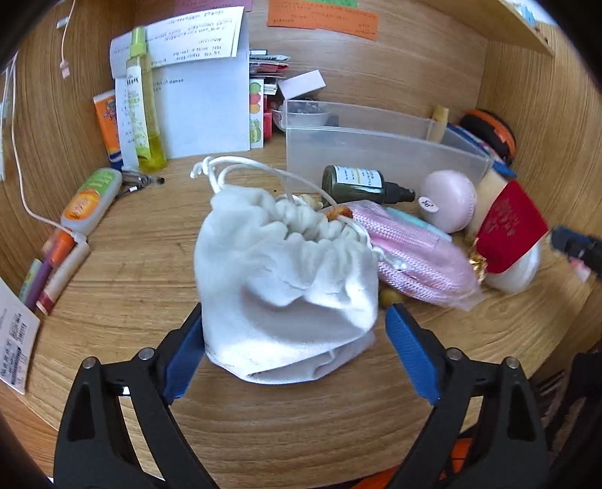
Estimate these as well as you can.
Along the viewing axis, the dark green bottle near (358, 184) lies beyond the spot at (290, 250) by 102 mm.
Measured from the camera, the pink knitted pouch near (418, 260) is 125 mm away.
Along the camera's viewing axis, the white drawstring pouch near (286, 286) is 83 mm out.
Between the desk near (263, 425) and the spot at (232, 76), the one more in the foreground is the desk near (263, 425).
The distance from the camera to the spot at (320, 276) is 86 mm.
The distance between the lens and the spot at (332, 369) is 107 mm.
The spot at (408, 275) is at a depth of 126 mm.
